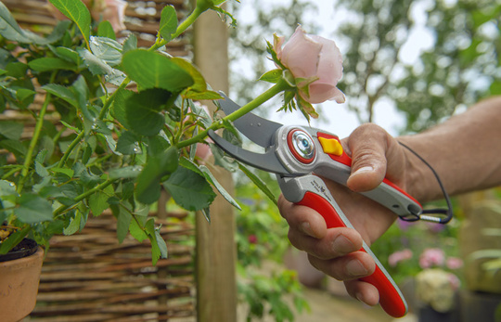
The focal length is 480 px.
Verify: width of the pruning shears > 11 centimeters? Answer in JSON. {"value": false}
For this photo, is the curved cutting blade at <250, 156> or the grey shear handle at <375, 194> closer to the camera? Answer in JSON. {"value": "curved cutting blade"}
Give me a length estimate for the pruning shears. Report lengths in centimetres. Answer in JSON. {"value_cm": 20.9}
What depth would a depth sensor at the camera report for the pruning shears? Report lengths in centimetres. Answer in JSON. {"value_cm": 35.4}
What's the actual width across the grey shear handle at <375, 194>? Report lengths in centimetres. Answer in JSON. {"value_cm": 1.8}
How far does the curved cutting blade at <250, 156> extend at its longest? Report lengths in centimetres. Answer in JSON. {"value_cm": 6.0}
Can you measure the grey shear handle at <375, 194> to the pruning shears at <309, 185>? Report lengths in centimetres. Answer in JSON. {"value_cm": 9.9}
